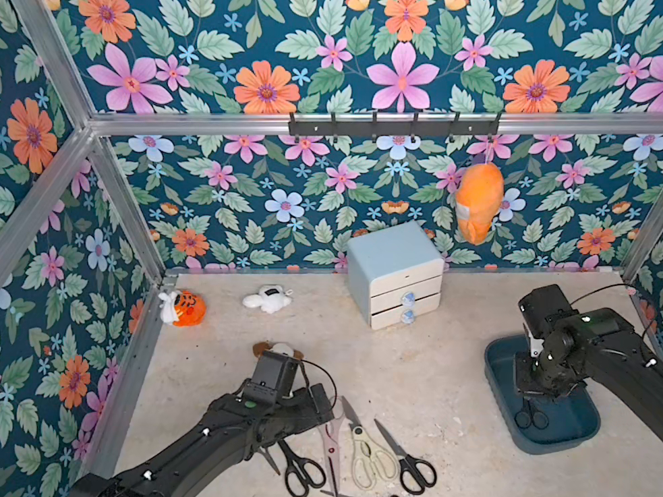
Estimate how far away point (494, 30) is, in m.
0.835
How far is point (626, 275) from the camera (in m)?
1.248
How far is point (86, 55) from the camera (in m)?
0.867
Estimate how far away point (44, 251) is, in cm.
87.3
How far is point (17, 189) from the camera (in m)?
0.798
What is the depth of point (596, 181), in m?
1.084
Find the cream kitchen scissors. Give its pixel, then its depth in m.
(370, 458), 0.916 m
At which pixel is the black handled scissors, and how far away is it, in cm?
(417, 475), 90.2 cm
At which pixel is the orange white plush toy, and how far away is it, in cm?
(181, 308), 108.5 cm
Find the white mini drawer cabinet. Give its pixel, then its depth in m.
(395, 272), 1.010 m
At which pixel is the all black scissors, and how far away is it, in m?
(301, 473), 0.901 m
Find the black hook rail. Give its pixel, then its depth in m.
(333, 128), 0.936 m
